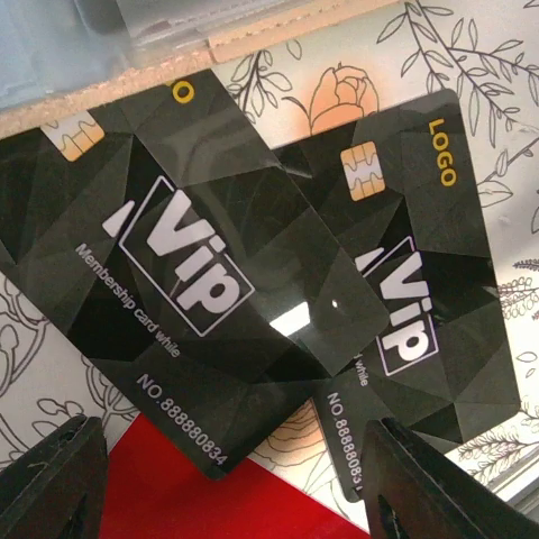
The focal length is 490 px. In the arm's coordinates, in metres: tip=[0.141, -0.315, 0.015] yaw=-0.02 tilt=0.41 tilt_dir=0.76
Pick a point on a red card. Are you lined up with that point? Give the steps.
Red card: at (198, 495)
Spot straight below the gripper: (223, 424)
Offset right in the image ~ -0.006 m
Offset up in the image ~ -0.016 m
Image right, in the arm's axes = (cos(yaw), sin(yaw)) = (cos(-0.02), sin(-0.02)) = (1.000, -0.020)
Image up, in the arm's axes = (-sin(yaw), cos(yaw)) = (0.020, 1.000)
Move = offset right * image right + offset up * image up = -0.006 * (1.000, -0.020) + (-0.016) * (0.020, 1.000) = (-0.006, -0.016) m
Target = tip + move = (0.141, -0.315) + (-0.006, -0.016) = (0.135, -0.331) m
Distance to move = sqrt((-0.006)**2 + (-0.016)**2) = 0.017 m
Lined up (within 0.02 m)? 0.017 < 0.02, so yes
